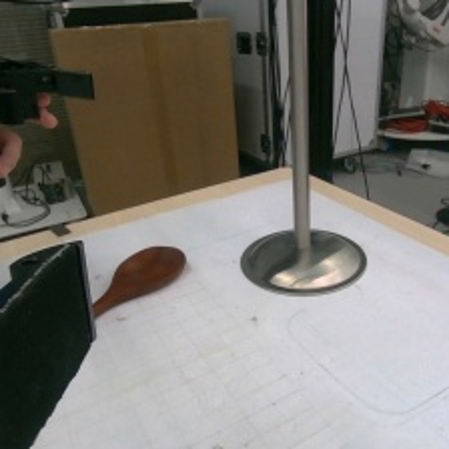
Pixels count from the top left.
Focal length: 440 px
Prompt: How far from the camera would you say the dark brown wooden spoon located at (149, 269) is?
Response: Estimated at 20.0 in.

